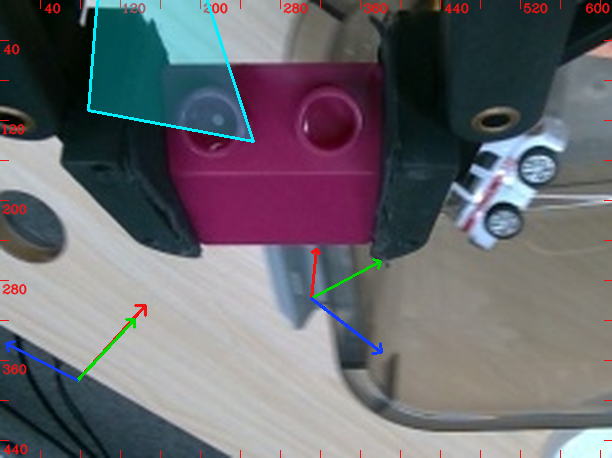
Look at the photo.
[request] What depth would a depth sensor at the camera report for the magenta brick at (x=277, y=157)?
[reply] 0.083 m
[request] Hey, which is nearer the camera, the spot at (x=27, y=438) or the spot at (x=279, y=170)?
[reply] the spot at (x=279, y=170)
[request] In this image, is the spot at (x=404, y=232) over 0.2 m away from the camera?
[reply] no
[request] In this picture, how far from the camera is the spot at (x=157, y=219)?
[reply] 0.089 m
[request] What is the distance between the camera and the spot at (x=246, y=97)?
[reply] 0.084 m
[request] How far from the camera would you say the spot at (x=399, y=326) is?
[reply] 0.226 m
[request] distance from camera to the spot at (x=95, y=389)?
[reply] 1.329 m
